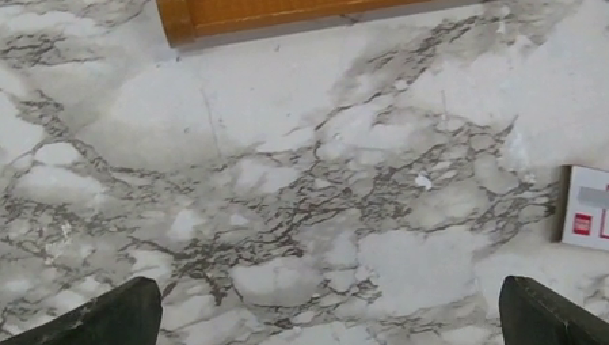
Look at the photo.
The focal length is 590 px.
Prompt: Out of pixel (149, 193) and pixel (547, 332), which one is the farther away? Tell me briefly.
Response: It would be pixel (149, 193).

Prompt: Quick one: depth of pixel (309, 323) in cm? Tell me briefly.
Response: About 27.0 cm from the camera.

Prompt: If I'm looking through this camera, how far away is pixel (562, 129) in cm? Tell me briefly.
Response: About 28.8 cm from the camera.

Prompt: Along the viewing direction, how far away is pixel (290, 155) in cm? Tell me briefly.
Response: Depth: 27.4 cm.

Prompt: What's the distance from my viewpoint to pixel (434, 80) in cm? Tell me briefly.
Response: Roughly 28.3 cm.

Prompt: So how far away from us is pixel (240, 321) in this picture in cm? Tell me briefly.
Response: That's 26.7 cm.

